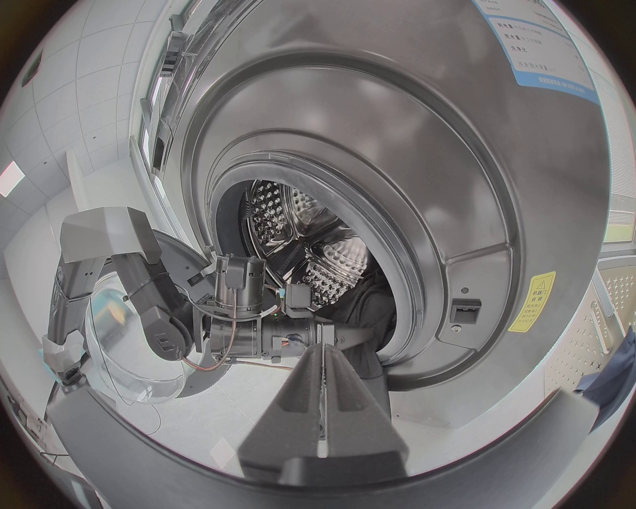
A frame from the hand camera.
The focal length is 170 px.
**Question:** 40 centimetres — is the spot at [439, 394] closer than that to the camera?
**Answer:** yes

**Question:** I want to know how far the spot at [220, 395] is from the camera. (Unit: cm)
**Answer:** 55.4 centimetres

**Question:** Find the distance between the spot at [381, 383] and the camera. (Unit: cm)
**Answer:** 19.1 centimetres

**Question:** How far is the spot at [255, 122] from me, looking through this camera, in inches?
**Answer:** 4.6 inches

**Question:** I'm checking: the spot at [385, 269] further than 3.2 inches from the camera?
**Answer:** yes

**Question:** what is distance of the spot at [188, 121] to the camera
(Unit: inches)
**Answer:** 5.7 inches

